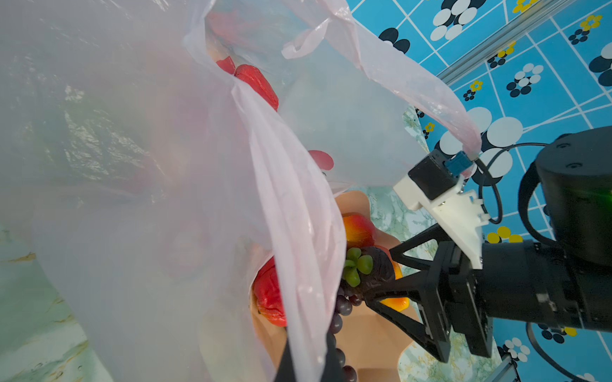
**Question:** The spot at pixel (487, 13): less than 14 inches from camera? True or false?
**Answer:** False

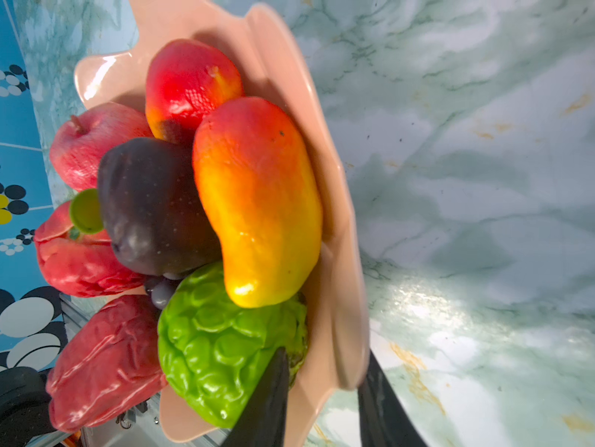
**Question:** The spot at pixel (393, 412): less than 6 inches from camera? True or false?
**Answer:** True

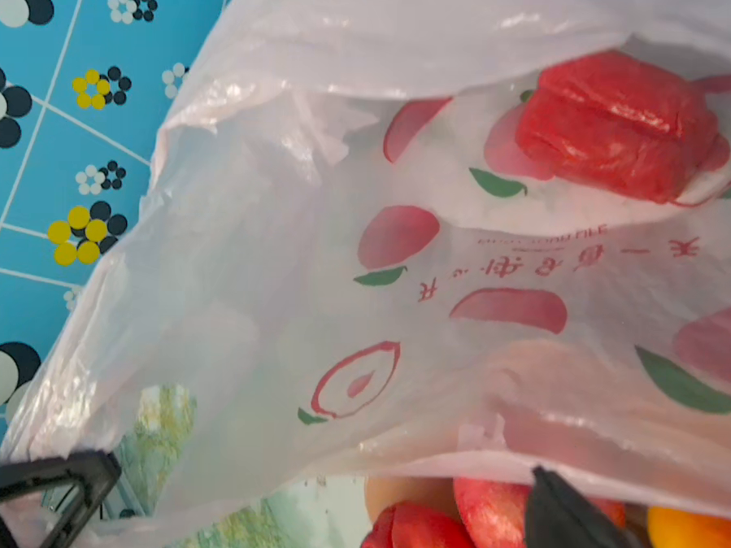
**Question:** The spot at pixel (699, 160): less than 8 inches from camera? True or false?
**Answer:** False

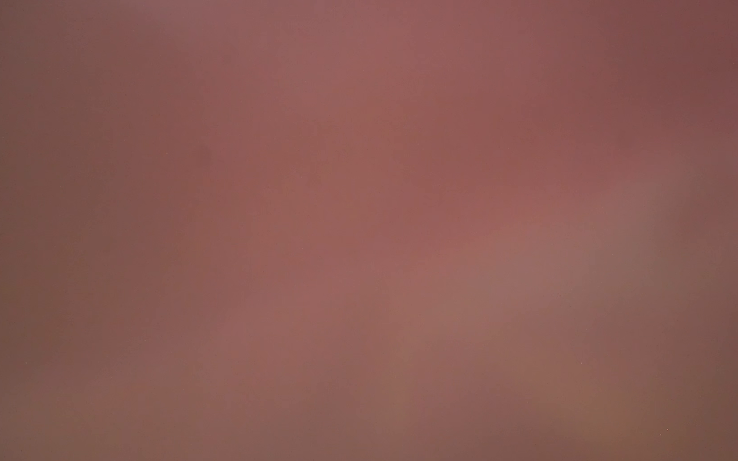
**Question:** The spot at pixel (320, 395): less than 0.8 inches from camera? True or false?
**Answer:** False

